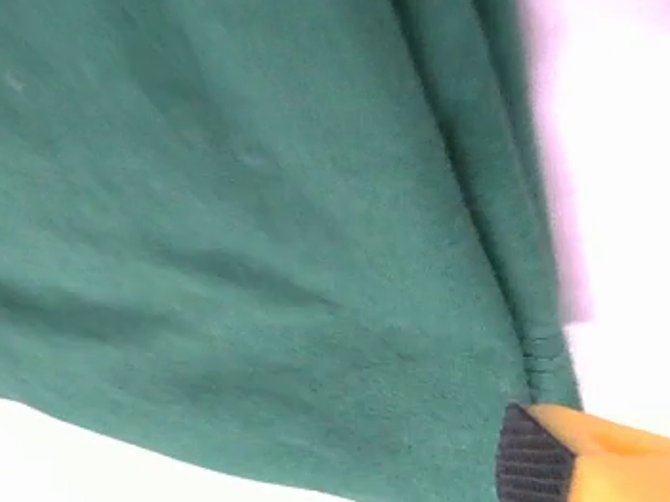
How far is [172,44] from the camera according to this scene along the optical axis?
0.145m

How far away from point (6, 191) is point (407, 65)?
0.123 m

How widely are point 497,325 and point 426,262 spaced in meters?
0.018

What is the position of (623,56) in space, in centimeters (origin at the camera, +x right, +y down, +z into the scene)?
(4.2, -2.9, 11.4)

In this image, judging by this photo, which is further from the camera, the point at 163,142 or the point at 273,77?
the point at 163,142

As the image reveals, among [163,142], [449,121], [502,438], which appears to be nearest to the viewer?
[502,438]

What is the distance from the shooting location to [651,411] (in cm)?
15.5

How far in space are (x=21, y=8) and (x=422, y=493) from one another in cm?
14.9

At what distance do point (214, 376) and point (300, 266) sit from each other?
5.9 cm

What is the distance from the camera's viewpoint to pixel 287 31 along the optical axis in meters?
0.131

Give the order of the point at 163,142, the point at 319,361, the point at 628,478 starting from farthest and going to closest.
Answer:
the point at 319,361
the point at 163,142
the point at 628,478

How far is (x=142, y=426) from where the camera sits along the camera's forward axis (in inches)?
9.26

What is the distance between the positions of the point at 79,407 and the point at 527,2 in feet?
0.643

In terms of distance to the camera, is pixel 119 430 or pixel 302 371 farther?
pixel 119 430

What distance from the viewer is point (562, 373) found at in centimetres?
15.6

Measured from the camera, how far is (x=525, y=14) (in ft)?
0.378

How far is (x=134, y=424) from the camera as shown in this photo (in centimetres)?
23.6

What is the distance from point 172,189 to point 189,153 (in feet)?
0.042

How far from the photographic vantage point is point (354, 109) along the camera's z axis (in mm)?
136

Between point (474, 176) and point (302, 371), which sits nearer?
point (474, 176)

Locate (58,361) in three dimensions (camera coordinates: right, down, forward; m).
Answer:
(-0.088, 0.036, 0.235)

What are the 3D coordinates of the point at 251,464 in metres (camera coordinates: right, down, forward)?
(-0.024, 0.060, 0.218)

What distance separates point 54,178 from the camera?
18.0 centimetres
